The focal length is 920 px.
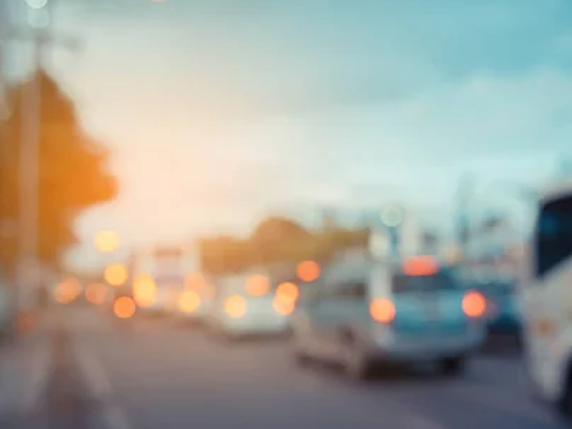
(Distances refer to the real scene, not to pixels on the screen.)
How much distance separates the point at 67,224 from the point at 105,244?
1895cm

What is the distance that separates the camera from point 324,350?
1607 cm

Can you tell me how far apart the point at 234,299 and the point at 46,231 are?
2243cm

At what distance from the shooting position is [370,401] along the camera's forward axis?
1276 centimetres

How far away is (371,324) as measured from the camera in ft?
45.9

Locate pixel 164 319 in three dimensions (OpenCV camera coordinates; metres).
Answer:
(-5.14, 4.45, 39.29)

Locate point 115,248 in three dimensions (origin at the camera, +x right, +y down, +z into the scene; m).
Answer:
(-5.25, 1.05, 28.45)

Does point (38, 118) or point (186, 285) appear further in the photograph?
point (38, 118)

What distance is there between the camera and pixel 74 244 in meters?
49.7

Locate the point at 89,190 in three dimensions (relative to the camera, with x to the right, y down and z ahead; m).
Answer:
(-8.82, -1.08, 41.52)

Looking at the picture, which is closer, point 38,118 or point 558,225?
point 558,225

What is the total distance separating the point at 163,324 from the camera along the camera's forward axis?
118ft

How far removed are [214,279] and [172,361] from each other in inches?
407

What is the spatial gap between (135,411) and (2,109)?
17.5 meters

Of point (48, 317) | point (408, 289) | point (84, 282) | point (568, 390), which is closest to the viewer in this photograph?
point (568, 390)

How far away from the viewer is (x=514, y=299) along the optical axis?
2016 centimetres

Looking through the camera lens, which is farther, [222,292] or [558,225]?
[222,292]

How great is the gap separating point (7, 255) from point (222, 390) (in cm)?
3161

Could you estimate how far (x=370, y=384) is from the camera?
1444 centimetres

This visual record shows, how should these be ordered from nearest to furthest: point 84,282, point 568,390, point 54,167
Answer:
point 568,390, point 54,167, point 84,282

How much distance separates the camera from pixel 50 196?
42.1 metres

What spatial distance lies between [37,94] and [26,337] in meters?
9.01

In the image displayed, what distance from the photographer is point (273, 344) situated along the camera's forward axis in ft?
78.5
